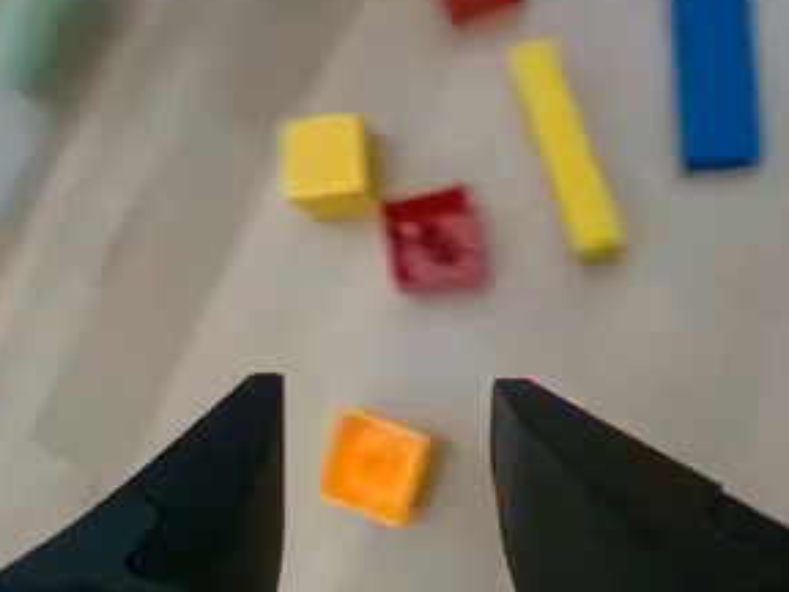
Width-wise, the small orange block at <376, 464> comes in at 3.7 centimeters.
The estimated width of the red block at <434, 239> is 3.3 centimeters.
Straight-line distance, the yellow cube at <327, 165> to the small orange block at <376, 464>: 10.5 centimeters.
